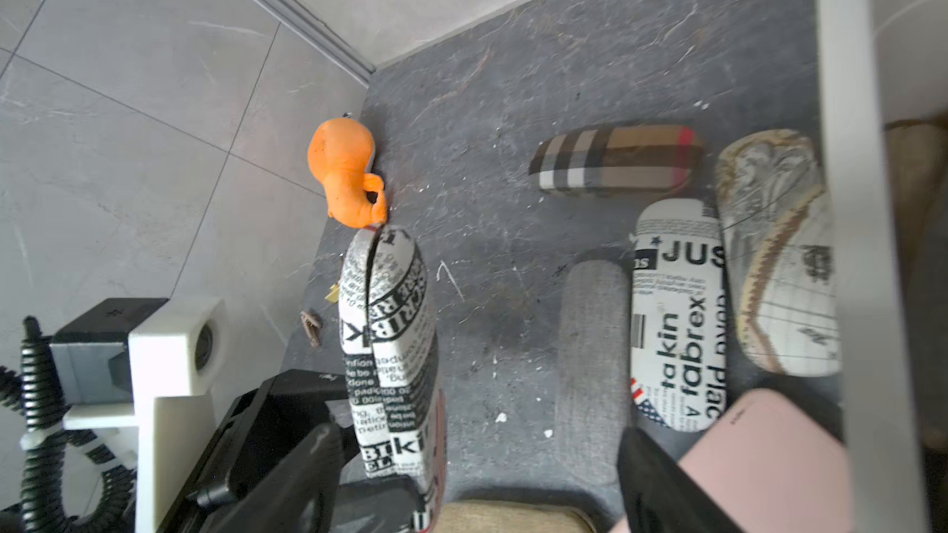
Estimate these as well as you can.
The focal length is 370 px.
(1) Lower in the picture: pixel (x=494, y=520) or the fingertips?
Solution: pixel (x=494, y=520)
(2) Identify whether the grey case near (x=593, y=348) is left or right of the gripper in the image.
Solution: right
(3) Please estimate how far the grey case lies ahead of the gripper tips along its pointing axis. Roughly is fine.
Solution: 16 cm
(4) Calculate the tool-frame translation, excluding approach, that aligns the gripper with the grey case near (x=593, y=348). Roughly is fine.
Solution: 9 cm right; 12 cm down
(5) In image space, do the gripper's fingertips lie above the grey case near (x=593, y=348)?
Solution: no
